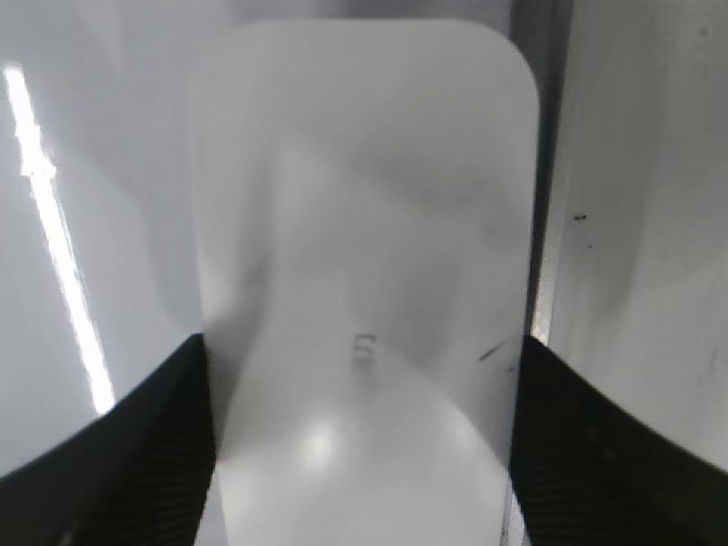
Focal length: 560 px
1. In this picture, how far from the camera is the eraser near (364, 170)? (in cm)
~9.5 centimeters
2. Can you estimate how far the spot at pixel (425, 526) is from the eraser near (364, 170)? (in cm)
~7.4 centimeters
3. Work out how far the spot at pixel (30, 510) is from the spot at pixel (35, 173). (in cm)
~10.7 centimeters
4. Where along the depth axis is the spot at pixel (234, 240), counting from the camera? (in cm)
~9.9 centimeters
